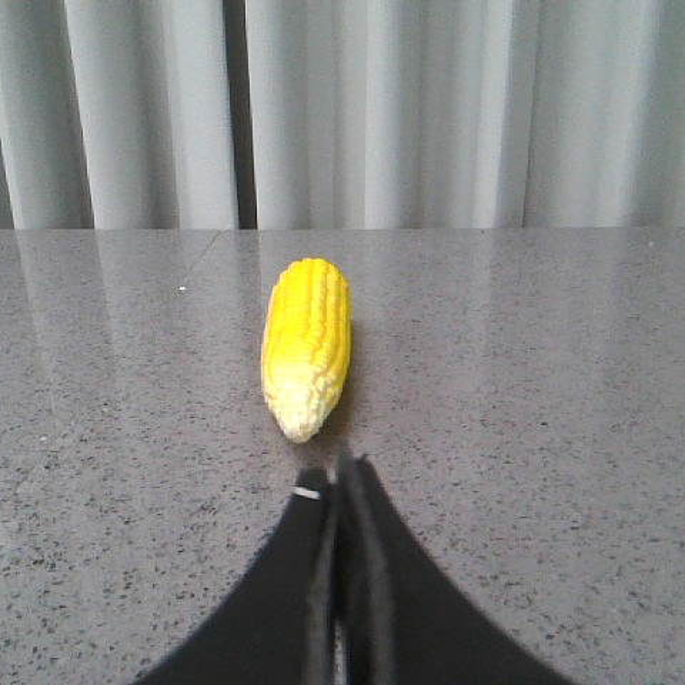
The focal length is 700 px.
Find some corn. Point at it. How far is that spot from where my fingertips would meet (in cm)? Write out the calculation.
Where the fingertips would meet: at (344, 518), depth ~ 11.7 cm
Corn: at (307, 327), depth ~ 35.6 cm
Ahead = object depth - fingertip depth = 35.6 - 11.7 = 23.9 cm
Right of the fingertips ~ -1.3 cm
Down from the fingertips ~ -3.1 cm
Total distance = sqrt(ahead**2 + right**2 + down**2) = sqrt(23.9**2 + (-1.3)**2 + (-3.1)**2) = 24.1 cm
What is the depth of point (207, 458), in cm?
32.0
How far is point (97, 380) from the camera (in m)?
0.399
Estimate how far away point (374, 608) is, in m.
0.073
